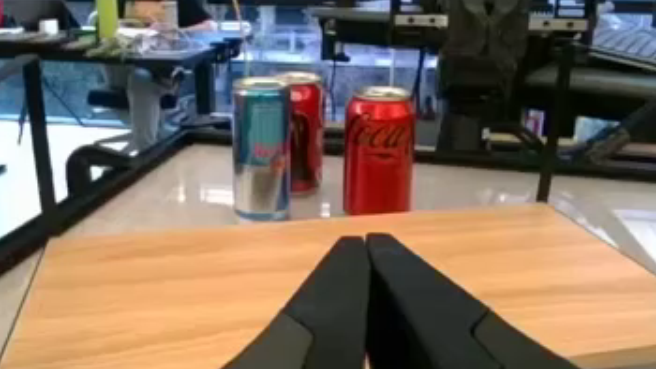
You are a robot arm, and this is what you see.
How far is the spot at pixel (49, 300) from the spot at pixel (478, 266)? Use mm. Return JSON.
=> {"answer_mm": 268}
What depth would a depth sensor at the camera report for the spot at pixel (583, 191)? Use mm. Return JSON.
=> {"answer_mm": 678}
Depth reading at the spot at pixel (190, 332)? Use mm. Return JSON.
=> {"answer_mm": 323}
Kindly provide the distance between the spot at pixel (190, 332) and the spot at pixel (207, 72). Use mm. Return JSON.
=> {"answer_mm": 2083}
The spot at pixel (77, 173): more than 900 mm from the lens or not? Return JSON.
=> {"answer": false}
What's the range from the camera to the spot at pixel (49, 300)? Use mm. Return JSON.
=> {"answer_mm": 349}
Depth to the spot at pixel (207, 72), please. Use mm. Return JSON.
=> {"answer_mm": 2303}
